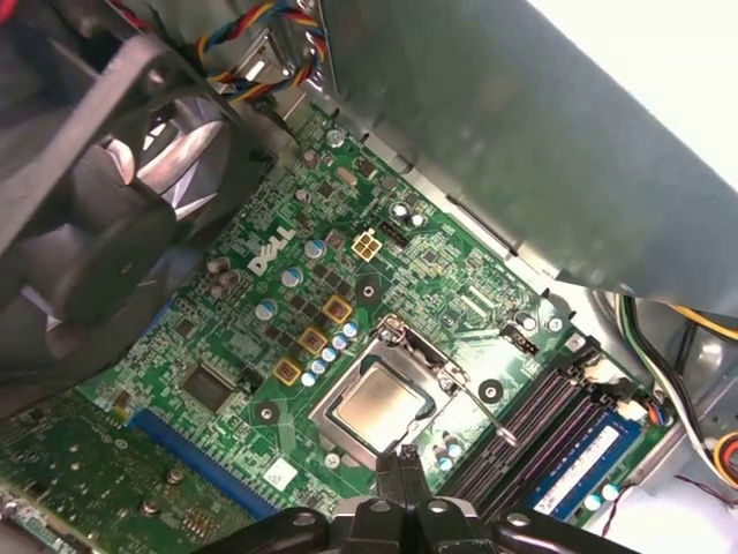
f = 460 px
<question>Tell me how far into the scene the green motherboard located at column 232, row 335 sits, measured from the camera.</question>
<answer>0.211 m.</answer>
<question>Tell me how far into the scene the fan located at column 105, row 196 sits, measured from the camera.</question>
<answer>0.098 m.</answer>
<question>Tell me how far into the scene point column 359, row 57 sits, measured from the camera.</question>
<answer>0.138 m.</answer>
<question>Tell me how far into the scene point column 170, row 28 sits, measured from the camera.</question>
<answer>0.115 m.</answer>
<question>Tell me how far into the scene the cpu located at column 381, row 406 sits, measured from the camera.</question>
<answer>0.209 m.</answer>
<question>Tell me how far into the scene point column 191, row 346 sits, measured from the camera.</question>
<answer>0.211 m.</answer>
